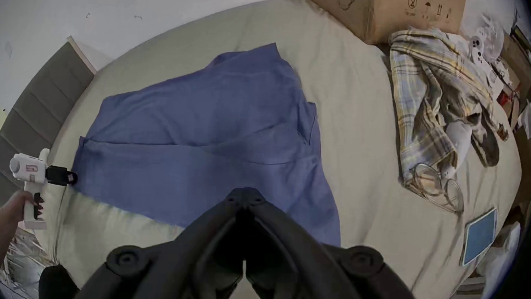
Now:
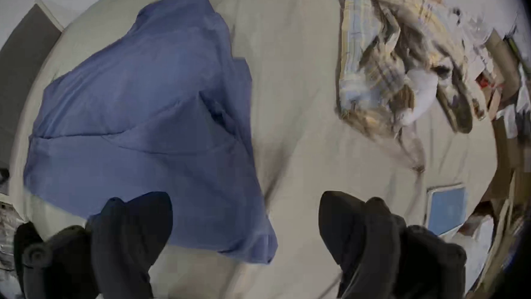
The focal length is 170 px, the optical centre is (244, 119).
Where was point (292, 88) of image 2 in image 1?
[367, 166]
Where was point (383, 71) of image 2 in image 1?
[434, 139]
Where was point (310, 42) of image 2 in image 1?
[372, 115]
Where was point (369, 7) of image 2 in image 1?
[412, 68]
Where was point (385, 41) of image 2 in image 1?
[431, 106]
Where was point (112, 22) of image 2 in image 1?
[160, 80]
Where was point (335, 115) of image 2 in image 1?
[398, 183]
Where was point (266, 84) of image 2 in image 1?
[346, 166]
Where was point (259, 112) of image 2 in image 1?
[344, 192]
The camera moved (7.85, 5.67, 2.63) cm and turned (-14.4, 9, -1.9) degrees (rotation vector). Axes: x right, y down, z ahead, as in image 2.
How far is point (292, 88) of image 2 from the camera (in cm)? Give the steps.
In image 1: (367, 166)
Lens distortion: too large to triangulate
Depth by eye ≈ 20.5 cm
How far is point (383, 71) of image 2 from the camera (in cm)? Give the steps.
In image 1: (434, 139)
Lens distortion: too large to triangulate
Depth by eye ≈ 17.0 cm
